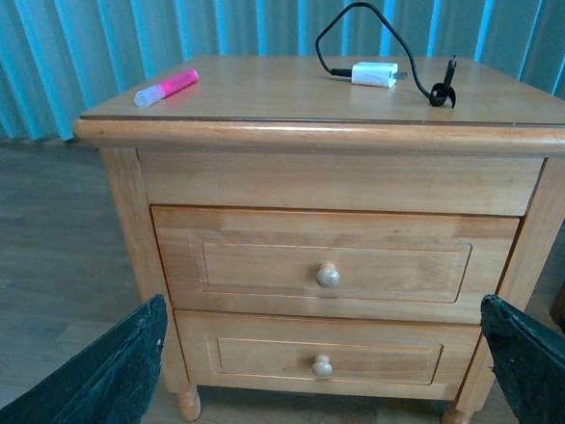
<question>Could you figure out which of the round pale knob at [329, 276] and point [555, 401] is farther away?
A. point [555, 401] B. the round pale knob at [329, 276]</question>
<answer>B. the round pale knob at [329, 276]</answer>
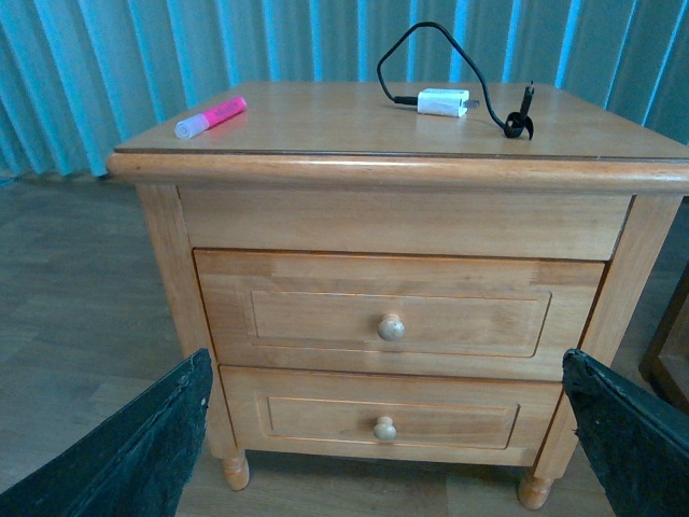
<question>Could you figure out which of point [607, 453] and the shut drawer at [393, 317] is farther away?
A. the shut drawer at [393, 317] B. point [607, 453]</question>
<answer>A. the shut drawer at [393, 317]</answer>
